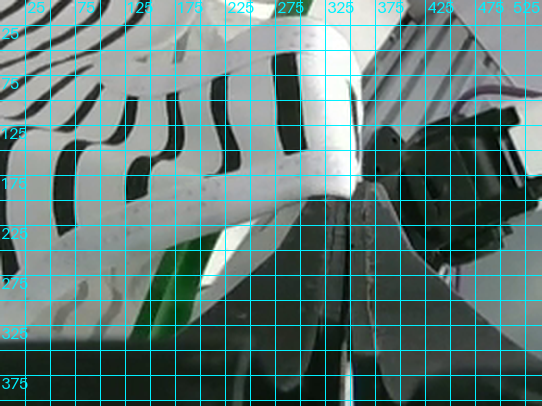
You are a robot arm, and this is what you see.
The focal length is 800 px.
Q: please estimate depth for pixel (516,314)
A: 68.6 cm
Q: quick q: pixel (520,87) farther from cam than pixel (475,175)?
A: yep
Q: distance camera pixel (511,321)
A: 67.8 cm
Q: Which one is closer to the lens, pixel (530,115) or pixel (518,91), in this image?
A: pixel (530,115)
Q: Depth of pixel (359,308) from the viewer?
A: 9.2 cm
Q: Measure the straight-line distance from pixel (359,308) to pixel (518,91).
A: 77.7 cm
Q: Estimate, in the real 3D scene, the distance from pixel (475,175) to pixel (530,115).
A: 5.0 cm
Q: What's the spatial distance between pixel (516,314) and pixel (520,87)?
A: 26.6 cm
